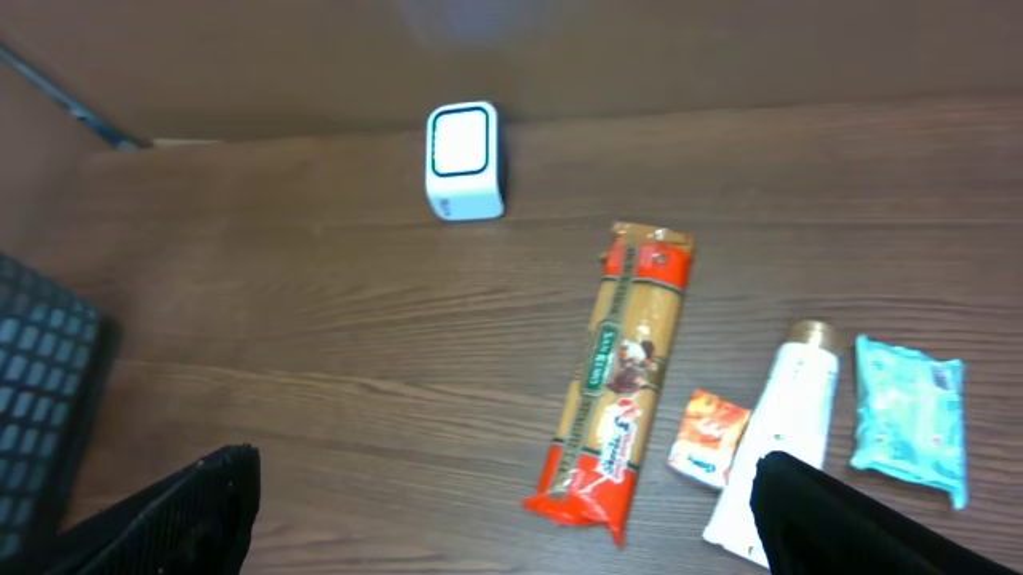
1. The camera is staying still. Which way should the orange packet at x=715, y=420 move so it's centred from side to side in the photo?
Left
2. Looking at the picture, would you say the orange packet at x=715, y=420 is left or right of the teal packet at x=911, y=433?
Left
